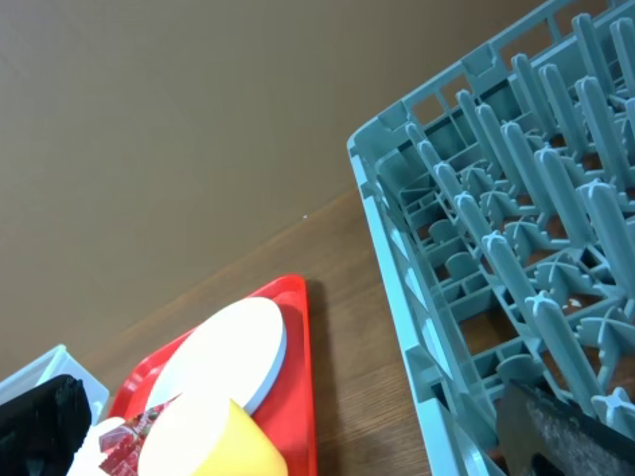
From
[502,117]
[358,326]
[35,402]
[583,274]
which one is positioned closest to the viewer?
[35,402]

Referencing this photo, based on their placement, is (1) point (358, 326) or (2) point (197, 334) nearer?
(1) point (358, 326)

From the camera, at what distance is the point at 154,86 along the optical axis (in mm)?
546

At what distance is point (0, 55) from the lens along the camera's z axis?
20.57 inches

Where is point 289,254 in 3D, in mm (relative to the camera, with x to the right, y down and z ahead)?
(-38, 22, 587)

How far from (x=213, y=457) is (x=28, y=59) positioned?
0.542 metres

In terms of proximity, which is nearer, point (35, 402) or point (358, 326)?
point (35, 402)

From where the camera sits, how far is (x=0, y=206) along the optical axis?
623mm

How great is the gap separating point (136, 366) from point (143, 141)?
0.320 meters

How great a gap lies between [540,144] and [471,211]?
0.160 metres

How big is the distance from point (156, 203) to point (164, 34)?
0.232 meters

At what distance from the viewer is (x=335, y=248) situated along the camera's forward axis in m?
0.526

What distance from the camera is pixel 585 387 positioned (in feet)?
0.693

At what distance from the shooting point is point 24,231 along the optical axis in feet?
2.120

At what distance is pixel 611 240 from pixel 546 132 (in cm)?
21.4

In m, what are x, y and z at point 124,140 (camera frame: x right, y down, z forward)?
(-0.264, -0.134, 0.580)

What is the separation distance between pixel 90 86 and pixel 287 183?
286mm

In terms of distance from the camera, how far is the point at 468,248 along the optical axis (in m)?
0.361

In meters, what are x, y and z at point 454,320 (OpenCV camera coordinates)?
(0.095, 0.058, 0.310)

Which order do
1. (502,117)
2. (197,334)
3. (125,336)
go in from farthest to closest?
(125,336) > (197,334) > (502,117)

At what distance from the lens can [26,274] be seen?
685 millimetres

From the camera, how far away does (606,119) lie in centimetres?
30.6

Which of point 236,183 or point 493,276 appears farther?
point 236,183
